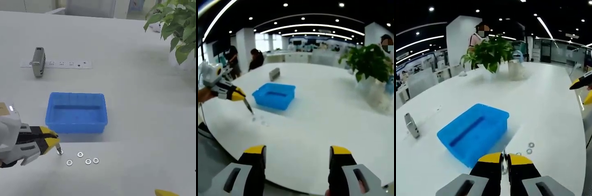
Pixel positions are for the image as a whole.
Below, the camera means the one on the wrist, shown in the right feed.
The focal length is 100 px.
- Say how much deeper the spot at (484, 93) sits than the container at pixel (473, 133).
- It's 0.234 m deeper.
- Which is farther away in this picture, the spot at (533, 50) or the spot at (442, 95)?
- That's the spot at (533, 50).
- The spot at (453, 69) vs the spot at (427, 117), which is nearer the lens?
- The nearer one is the spot at (427, 117).
